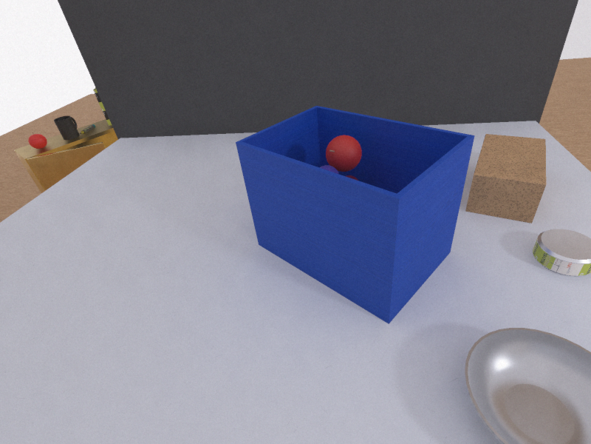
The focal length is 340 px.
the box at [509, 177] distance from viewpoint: 0.63 m
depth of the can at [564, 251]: 0.53 m
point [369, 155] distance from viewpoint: 0.62 m
